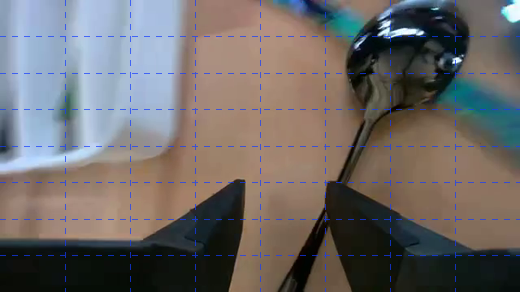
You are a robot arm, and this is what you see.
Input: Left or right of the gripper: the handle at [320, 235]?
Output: Right.
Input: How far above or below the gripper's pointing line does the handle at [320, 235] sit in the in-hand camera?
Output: 22mm down.
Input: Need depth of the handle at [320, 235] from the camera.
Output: About 118mm.
